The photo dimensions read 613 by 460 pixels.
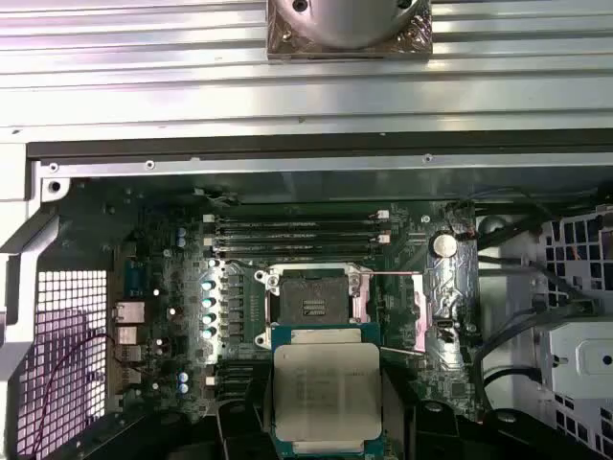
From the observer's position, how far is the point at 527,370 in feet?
1.07

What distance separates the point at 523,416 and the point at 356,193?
0.707 feet

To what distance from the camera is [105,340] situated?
0.973ft

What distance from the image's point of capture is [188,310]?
333 millimetres

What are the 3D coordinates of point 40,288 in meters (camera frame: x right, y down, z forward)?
(-0.161, 0.033, 0.230)

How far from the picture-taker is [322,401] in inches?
6.02

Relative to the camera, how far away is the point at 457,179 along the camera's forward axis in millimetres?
258

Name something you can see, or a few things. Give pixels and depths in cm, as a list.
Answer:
- cpu (328, 393): 15.3 cm

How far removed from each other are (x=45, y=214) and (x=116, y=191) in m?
0.07

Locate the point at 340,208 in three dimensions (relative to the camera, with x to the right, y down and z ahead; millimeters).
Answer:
(32, -23, 335)

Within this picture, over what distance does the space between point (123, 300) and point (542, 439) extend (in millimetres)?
302

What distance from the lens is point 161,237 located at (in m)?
0.34

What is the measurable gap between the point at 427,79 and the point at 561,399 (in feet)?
1.02

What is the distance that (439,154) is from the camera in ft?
0.61

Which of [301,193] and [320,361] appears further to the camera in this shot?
[301,193]

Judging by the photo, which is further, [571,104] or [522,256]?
[571,104]

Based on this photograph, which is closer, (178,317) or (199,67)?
(178,317)

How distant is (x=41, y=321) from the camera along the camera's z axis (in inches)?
8.96
